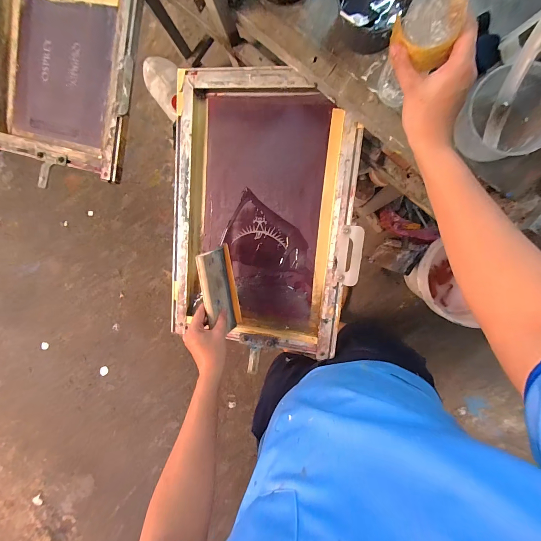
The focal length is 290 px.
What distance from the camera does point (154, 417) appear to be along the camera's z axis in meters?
1.500

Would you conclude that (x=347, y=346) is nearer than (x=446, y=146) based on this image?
No

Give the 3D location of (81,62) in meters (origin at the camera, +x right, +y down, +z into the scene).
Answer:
(-0.429, -0.473, 0.653)

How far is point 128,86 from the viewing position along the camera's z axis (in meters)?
0.597

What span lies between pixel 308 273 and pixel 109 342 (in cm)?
130.9

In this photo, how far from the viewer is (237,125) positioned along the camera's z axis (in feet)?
2.052

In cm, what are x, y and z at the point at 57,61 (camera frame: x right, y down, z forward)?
(-49.0, -47.9, 66.1)

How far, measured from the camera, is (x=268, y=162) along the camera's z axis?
0.631 metres

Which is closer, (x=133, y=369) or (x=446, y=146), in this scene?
(x=446, y=146)

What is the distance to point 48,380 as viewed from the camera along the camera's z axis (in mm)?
1538

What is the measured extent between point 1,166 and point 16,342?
2.960ft

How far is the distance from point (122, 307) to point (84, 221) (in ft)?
1.531

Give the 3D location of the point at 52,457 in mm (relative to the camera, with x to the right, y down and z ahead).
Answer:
(-1180, 1011, 1556)

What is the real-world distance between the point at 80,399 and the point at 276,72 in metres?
1.743

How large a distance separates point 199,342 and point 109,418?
1386 mm

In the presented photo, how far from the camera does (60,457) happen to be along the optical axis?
154.1 cm

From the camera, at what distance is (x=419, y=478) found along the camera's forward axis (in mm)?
216

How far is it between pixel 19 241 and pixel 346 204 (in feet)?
5.615

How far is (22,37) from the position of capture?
65.8cm

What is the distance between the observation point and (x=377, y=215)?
1216mm

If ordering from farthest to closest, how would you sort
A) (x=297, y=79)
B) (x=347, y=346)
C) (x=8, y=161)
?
(x=8, y=161) → (x=347, y=346) → (x=297, y=79)

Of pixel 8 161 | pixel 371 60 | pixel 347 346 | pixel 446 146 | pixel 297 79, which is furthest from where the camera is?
pixel 8 161
